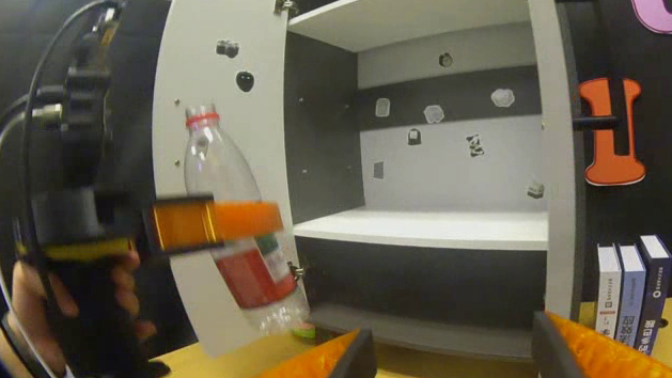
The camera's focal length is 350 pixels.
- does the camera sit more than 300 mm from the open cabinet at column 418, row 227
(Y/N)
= Y.
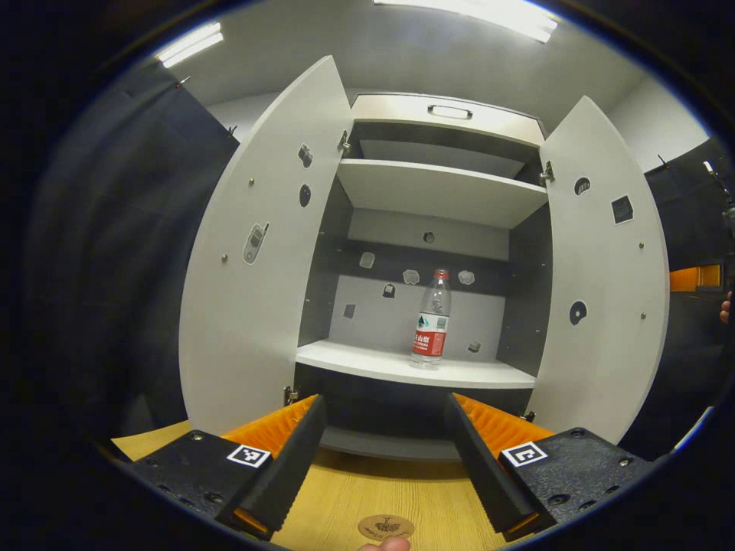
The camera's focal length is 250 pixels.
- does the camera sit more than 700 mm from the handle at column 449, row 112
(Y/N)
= N.
